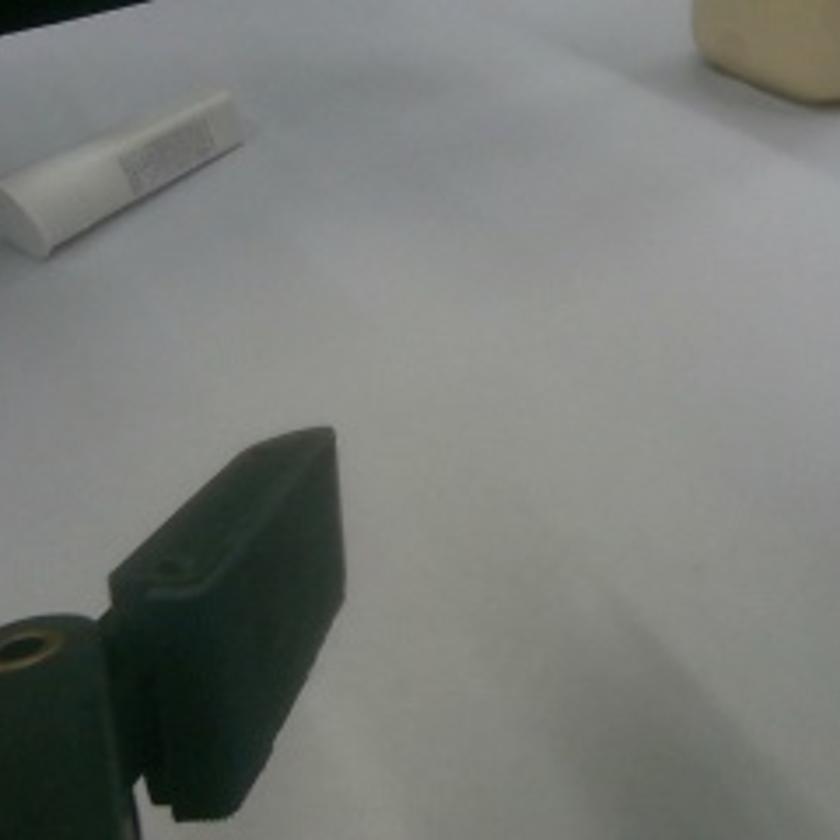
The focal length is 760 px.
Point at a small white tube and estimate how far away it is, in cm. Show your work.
Position in the image: (61, 194)
Edge pixels: (3, 225), (238, 125)
Size in the image = √((238 - 3)² + (225 - 125)²) = 255 px
Physical size ≈ 8.8 cm
Depth = focal length · physical size / size in the image = 760 · 8.8 / 255 = 26.2 cm
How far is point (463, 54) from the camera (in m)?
0.34
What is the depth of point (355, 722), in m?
0.14
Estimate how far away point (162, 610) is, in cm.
6.2
